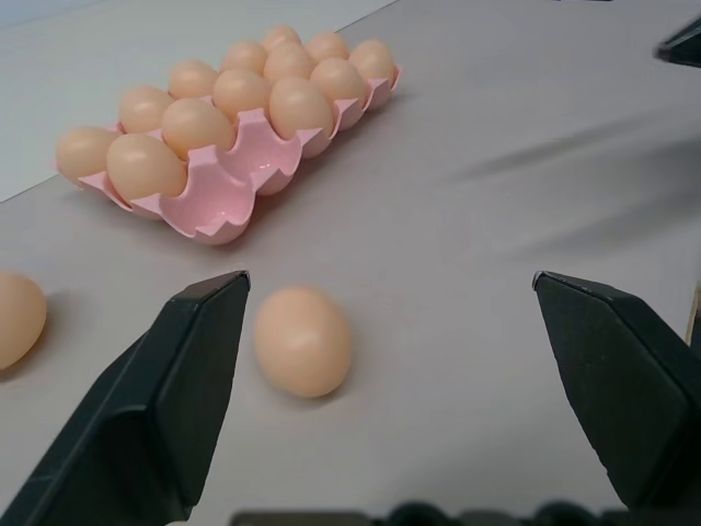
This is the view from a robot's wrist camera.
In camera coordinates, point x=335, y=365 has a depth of 16.9 centimeters.
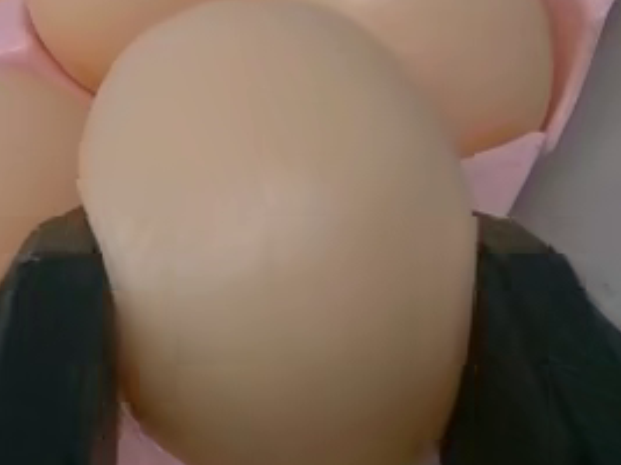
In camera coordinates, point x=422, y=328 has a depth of 7.9 centimeters.
